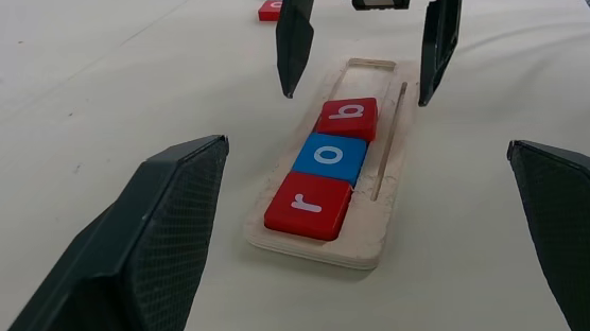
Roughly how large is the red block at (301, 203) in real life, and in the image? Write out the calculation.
Real size ≈ 3.1 cm
Opposite edges: (273, 198), (345, 213)
Size in the image = √((345 − 273)² + (213 − 198)²) = 74 px
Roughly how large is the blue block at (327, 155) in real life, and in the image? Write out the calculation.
Real size ≈ 3.0 cm
Opposite edges: (301, 149), (361, 164)
Size in the image = √((361 − 301)² + (164 − 149)²) = 62 px
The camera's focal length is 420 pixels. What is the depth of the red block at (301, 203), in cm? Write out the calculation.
Distance from the camera = focal length × real size / size in the image = 420 × 3.1 / 74 = 17.6 cm
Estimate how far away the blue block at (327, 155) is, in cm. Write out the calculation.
Distance from the camera = focal length × real size / size in the image = 420 × 3.0 / 62 = 20.3 cm
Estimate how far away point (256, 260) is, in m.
0.167
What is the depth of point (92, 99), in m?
0.275
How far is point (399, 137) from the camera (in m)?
0.217
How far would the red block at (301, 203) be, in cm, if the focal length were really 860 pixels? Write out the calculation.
Distance from the camera = focal length × real size / size in the image = 860 × 3.1 / 74 = 36.0 cm
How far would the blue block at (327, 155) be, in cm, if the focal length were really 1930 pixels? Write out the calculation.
Distance from the camera = focal length × real size / size in the image = 1930 × 3.0 / 62 = 93.4 cm
